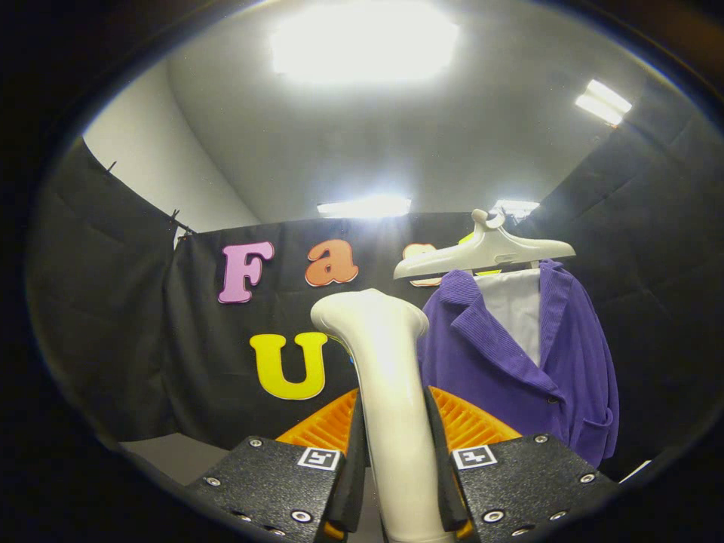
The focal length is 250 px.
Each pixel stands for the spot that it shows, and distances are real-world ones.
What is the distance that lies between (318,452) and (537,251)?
51.2cm

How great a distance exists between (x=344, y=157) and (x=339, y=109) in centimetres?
62.3

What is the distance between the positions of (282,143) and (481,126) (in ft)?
5.80

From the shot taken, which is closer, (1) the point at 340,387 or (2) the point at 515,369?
(2) the point at 515,369

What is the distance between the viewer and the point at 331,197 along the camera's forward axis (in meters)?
2.74

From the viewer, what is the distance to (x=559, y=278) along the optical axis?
0.33 m

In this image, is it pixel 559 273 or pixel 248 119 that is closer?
pixel 559 273

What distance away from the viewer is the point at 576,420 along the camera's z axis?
0.685 feet

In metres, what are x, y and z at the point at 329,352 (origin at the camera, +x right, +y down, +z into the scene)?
(-0.128, 0.347, 0.882)

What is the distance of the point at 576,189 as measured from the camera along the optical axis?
2.163 ft

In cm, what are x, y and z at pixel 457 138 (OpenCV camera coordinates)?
(83.1, -144.4, 186.4)

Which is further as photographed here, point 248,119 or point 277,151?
point 277,151

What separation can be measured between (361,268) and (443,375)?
0.77 m

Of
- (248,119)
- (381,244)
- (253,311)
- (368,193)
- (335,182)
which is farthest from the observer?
(368,193)

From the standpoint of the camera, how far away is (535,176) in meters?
2.26

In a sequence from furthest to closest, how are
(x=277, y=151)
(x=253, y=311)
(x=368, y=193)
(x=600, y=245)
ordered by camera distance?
(x=368, y=193), (x=277, y=151), (x=253, y=311), (x=600, y=245)

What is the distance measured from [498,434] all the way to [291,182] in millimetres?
2711

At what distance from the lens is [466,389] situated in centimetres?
29.8

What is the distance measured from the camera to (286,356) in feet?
2.82

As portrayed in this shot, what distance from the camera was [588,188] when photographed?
0.58m

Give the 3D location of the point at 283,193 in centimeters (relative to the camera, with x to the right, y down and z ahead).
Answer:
(-89.1, -99.3, 254.9)

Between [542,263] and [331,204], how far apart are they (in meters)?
2.74

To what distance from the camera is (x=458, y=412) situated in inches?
3.56
